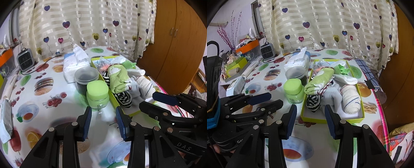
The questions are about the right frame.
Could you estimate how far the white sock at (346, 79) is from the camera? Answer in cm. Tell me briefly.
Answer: That's 18.9 cm.
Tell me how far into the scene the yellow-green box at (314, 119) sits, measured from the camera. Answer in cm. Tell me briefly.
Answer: About 16.7 cm.
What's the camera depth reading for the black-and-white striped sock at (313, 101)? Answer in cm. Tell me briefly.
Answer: 18.9 cm or so.
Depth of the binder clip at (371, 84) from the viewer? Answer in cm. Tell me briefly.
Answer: About 24.7 cm from the camera.
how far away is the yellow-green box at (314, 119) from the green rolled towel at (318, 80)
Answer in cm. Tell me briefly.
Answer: Estimated: 9.2 cm.
